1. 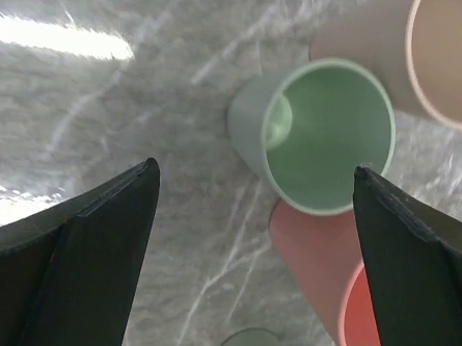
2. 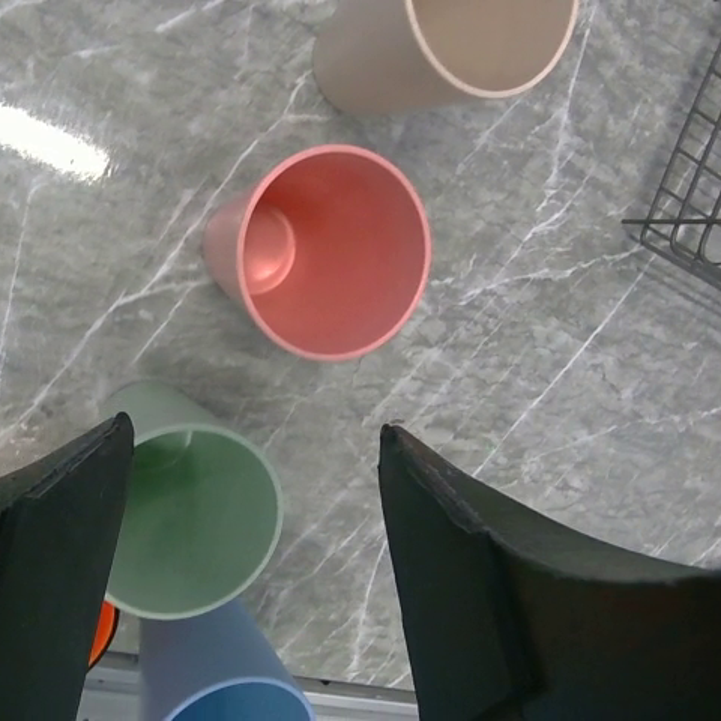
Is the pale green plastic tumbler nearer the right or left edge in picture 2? left
